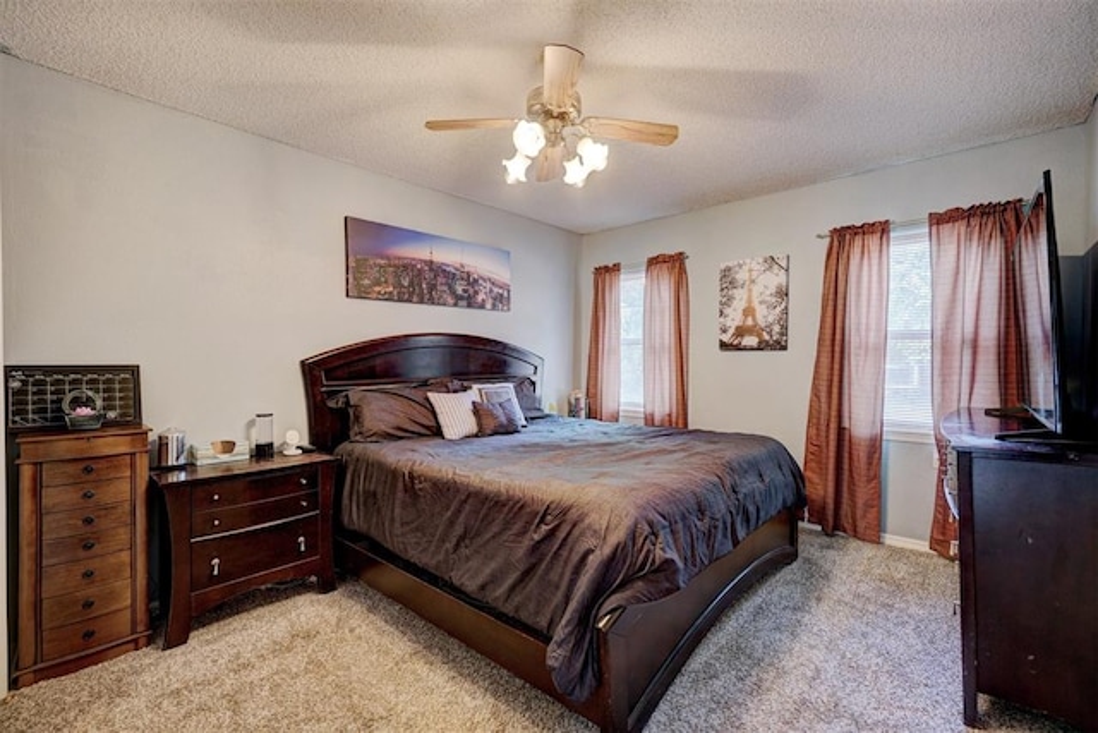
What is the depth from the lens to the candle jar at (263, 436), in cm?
282.8
